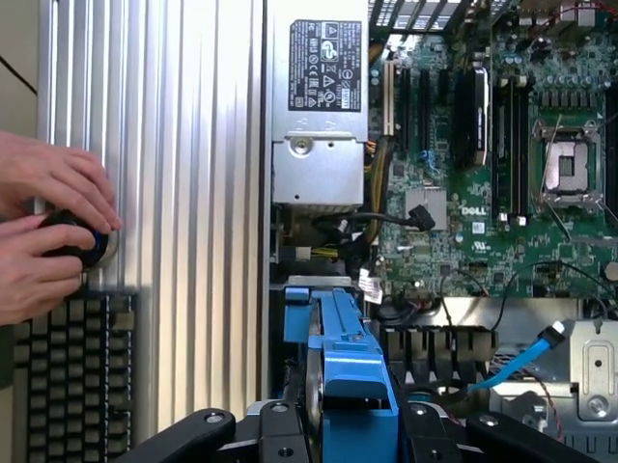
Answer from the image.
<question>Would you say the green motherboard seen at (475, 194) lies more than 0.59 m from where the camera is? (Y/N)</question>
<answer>N</answer>
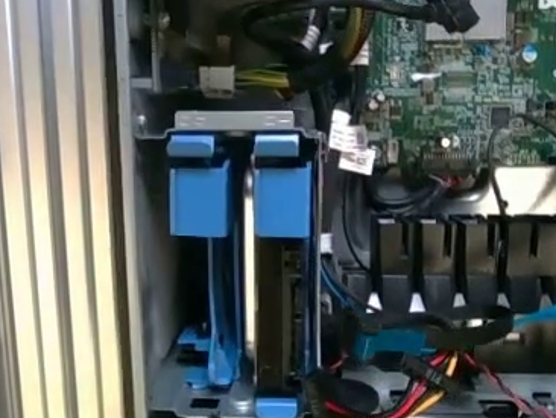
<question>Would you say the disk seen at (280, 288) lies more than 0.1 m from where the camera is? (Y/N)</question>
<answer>Y</answer>
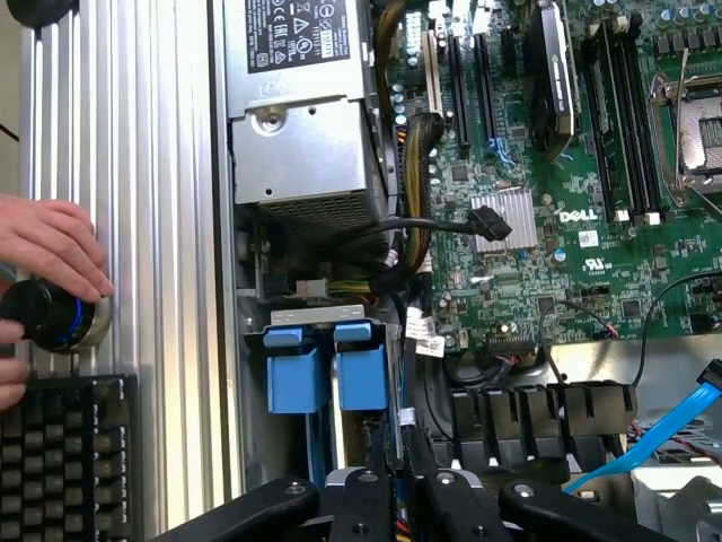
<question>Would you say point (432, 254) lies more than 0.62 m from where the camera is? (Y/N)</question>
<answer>N</answer>
